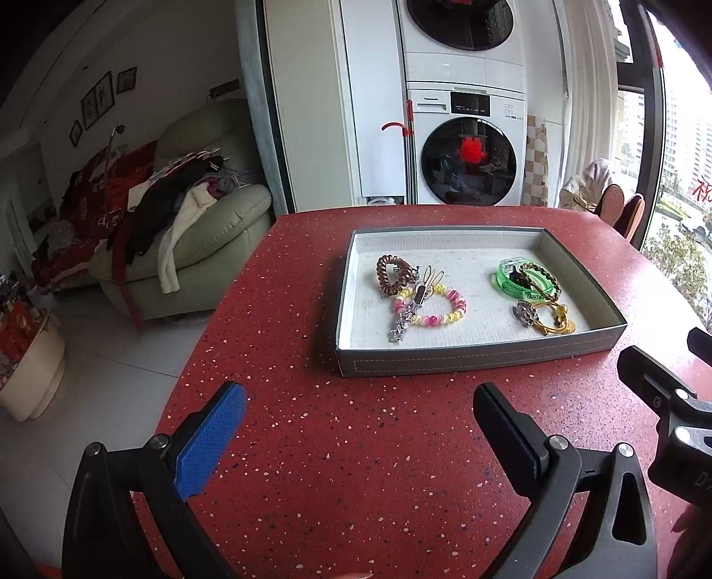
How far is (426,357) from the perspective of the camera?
20.1 centimetres

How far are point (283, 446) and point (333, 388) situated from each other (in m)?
0.065

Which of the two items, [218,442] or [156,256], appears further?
[156,256]

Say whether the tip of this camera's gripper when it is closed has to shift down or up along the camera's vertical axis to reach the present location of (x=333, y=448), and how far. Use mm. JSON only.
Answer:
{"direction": "down", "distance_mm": 68}

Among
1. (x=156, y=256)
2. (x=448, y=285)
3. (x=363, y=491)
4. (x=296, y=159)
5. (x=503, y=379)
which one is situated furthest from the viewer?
(x=296, y=159)

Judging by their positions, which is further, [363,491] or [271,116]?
[271,116]

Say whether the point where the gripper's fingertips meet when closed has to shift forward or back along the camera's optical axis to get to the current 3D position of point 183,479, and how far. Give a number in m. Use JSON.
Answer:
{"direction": "back", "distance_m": 0.076}

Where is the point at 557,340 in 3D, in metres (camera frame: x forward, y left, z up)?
(0.185, -0.166, -0.030)

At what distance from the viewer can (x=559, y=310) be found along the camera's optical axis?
0.785 feet

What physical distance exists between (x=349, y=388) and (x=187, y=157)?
1.315 m

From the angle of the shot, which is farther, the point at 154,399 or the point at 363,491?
the point at 154,399

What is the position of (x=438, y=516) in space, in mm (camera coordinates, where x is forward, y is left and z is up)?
(130, -50, -134)

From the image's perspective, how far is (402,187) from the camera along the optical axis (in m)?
1.328

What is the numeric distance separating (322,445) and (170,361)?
1.159 meters

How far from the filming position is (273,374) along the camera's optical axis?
0.777 feet

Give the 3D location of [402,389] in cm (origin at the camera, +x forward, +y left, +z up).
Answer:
(21.1, -3.4, -6.8)

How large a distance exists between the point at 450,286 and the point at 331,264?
16.2 centimetres

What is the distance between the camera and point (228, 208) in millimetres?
865

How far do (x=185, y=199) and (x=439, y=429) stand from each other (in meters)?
1.159

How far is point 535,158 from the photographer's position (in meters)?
1.093

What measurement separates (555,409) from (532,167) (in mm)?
1479

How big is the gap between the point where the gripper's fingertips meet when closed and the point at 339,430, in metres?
0.084

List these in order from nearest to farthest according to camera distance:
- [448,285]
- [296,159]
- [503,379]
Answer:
[503,379]
[448,285]
[296,159]

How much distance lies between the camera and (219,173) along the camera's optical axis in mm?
1014

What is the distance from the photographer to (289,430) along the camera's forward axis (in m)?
0.193

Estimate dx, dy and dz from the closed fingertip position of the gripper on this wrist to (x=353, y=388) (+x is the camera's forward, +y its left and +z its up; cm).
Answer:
(8.6, 0.4, -3.4)

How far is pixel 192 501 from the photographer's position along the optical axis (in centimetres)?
14.1
